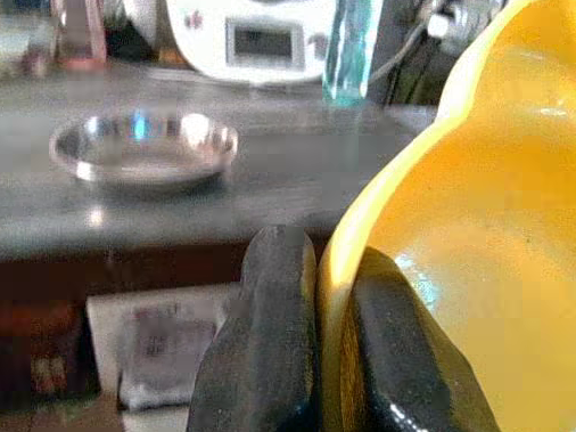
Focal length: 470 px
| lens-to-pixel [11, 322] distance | 91.5 cm |
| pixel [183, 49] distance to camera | 70.3 cm |
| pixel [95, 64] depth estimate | 77.3 cm |
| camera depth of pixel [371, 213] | 7.8 cm |
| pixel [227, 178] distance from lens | 43.7 cm |
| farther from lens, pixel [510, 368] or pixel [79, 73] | pixel [79, 73] |
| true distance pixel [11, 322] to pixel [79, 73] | 53.0 cm |
